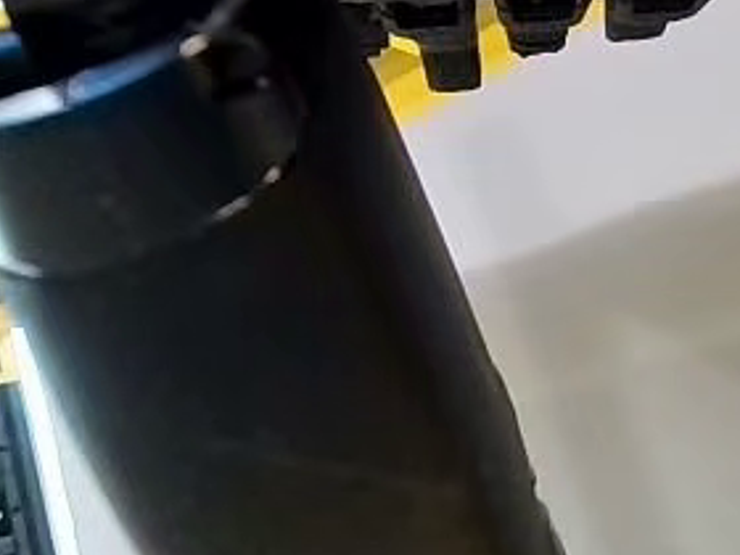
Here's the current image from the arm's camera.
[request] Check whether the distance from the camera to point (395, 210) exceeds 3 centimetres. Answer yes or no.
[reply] yes
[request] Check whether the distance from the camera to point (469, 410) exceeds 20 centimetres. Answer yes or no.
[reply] no
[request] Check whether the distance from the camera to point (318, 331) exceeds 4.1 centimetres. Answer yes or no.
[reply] yes
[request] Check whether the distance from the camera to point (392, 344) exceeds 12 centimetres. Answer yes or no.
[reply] no
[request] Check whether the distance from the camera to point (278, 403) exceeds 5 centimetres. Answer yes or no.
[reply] yes
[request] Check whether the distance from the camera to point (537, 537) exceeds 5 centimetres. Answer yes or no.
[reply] yes
